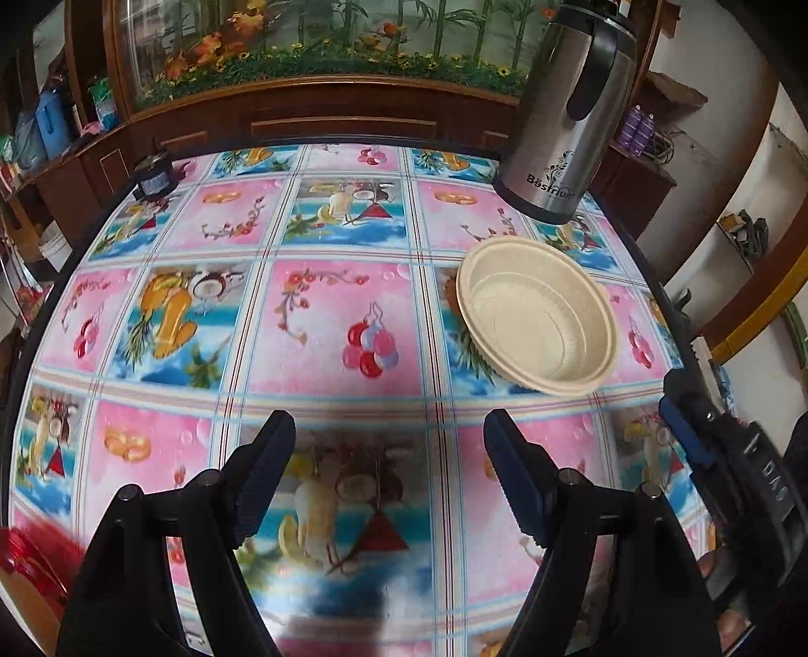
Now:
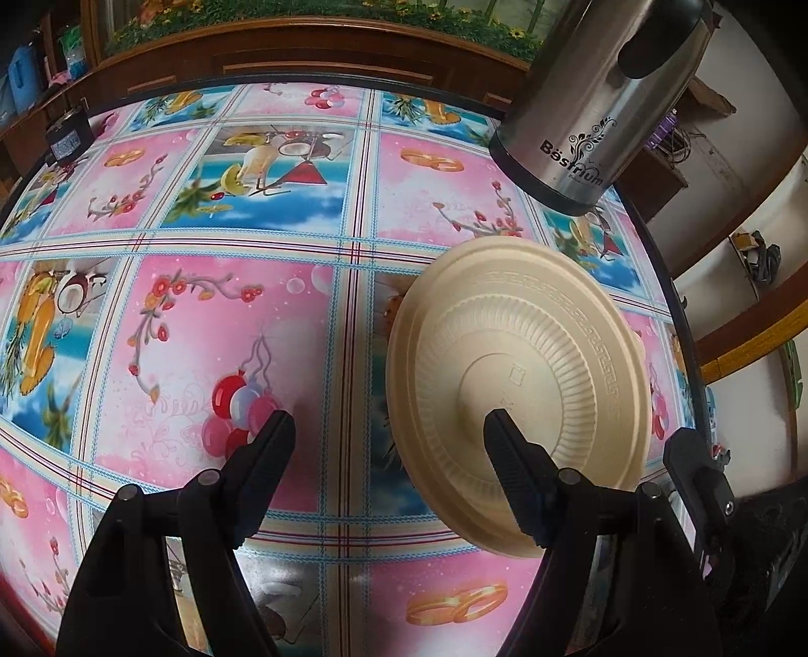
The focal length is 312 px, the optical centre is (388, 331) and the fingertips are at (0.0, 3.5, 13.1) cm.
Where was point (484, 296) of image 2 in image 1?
[500, 273]
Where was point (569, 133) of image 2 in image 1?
[544, 166]
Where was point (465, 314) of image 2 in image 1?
[490, 284]
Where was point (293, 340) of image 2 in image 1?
[393, 303]
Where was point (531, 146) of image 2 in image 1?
[521, 179]
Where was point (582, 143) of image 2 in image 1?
[553, 172]
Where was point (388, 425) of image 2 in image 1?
[457, 344]
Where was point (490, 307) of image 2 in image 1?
[504, 280]
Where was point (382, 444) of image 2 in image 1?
[455, 354]
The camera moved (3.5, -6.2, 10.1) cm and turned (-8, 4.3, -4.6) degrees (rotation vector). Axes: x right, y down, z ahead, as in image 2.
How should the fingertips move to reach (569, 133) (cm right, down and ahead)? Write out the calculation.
Same point in image 1: (544, 166)
Lens distortion: large, but it mostly cancels out here
With the camera's turn undone = (544, 166) rotated by (8, -4.3, 4.6) degrees = (542, 126)
Parallax in x = 542 - 569 = -27 px
Pixels from centre = 542 - 388 = 154 px
Depth = (focal length * move right - pixels from centre * move ahead) / parallax = (312 * 3.5 - 154 * 10.1) / (-27) = (1092 - 1555.4) / (-27) = -463.4 / (-27) = 17.2 cm
Right of the camera ≈ 13.8 cm
Down from the camera ≈ -15.1 cm
From the fingertips = (right, down, depth) - fingertips = (13.8, -15.1, 17.2) - (0.0, 3.5, 13.1) = (13.8, -18.6, 4.1) cm
Between the fingers? no
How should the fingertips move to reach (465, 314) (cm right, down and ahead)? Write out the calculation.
Same point in image 1: (490, 284)
Lens distortion: small
With the camera's turn undone = (490, 284) rotated by (8, -4.3, 4.6) degrees = (472, 247)
Parallax in y = 247 - 314 = -67 px
Pixels from centre = 247 - 331 = -84 px
Depth = (focal length * move down - pixels from centre * move ahead) / parallax = (312 * (-6.2) - (-84) * 10.1) / (-67) = (-1934.4 - (-848.4)) / (-67) = -1086 / (-67) = 16.2 cm
Right of the camera = (x - centre x) * depth / focal length = (465 - 388) * 16.2 / 312 = 4.0 cm
Down from the camera = (y - centre y) * depth / focal length = (314 - 331) * 16.2 / 312 = -0.9 cm
From the fingertips = (right, down, depth) - fingertips = (4.0, -0.9, 16.2) - (0.0, 3.5, 13.1) = (4.0, -4.4, 3.1) cm
Between the fingers? no
